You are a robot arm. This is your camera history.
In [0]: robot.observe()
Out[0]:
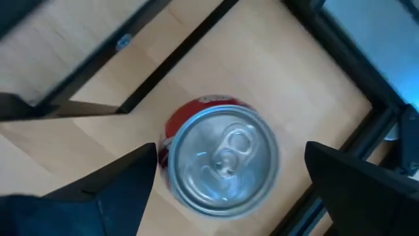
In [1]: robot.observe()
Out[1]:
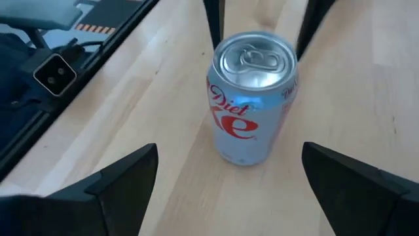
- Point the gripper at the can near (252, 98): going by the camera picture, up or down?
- Up.
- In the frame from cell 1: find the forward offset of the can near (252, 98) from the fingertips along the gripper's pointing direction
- 3.0 centimeters.
